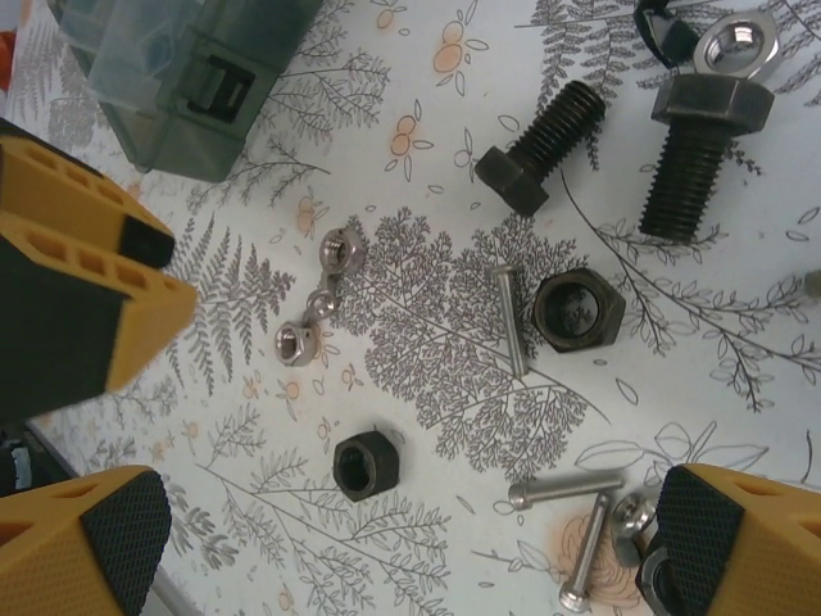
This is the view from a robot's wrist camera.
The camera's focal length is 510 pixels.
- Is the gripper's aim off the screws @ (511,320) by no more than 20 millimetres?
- Nope
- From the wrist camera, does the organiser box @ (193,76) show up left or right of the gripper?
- Left
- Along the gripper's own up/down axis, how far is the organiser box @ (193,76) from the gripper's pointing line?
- Up: 65 millimetres
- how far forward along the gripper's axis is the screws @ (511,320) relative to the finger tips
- 78 millimetres
